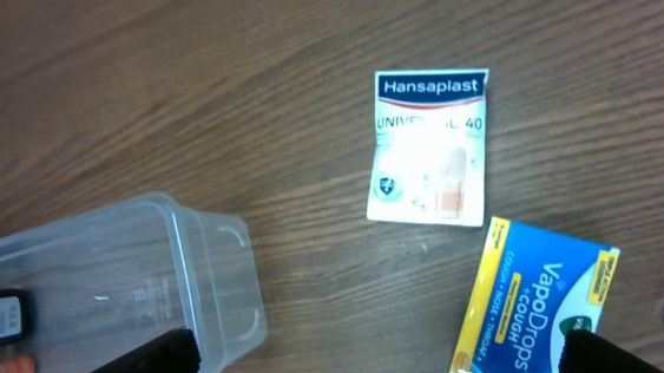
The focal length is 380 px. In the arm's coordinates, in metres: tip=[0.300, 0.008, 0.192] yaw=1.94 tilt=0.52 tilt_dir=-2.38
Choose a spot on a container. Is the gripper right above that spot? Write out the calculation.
Container: at (135, 270)
Going straight down, the gripper lands at: (431, 269)
Gap right in the picture ≈ -0.273 m
Gap up in the picture ≈ -0.010 m
Picture right, in the arm's axes = (cos(yaw), sin(yaw)) = (cos(1.94), sin(1.94)) = (-0.361, 0.933)
Picture up, in the arm's axes = (-sin(yaw), cos(yaw)) = (-0.933, -0.361)
Move = gap right × picture right + gap up × picture up = -0.273 × (-0.361, 0.933) + (-0.010) × (-0.933, -0.361) = (0.108, -0.251) m
Goal = tip + move = (0.300, 0.008) + (0.108, -0.251) = (0.408, -0.243) m
Distance to move = √(0.108² + (-0.251)²) = 0.273 m
Lined up (within 0.02 m)? 0.273 ≥ 0.02, so no
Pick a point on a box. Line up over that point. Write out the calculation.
Box: at (546, 270)
Going straight down, the gripper lands at: (431, 269)
Gap right in the picture ≈ 0.076 m
Gap up in the picture ≈ 0.004 m
Picture right, in the arm's axes = (cos(yaw), sin(yaw)) = (cos(1.94), sin(1.94)) = (-0.361, 0.933)
Picture up, in the arm's axes = (-sin(yaw), cos(yaw)) = (-0.933, -0.361)
Move = gap right × picture right + gap up × picture up = 0.076 × (-0.361, 0.933) + 0.004 × (-0.933, -0.361) = (-0.031, 0.069) m
Goal = tip + move = (0.300, 0.008) + (-0.031, 0.069) = (0.269, 0.077) m
Distance to move = √((-0.031)² + 0.069²) = 0.076 m
Lined up before moving (within 0.02 m)? 0.076 ≥ 0.02, so no
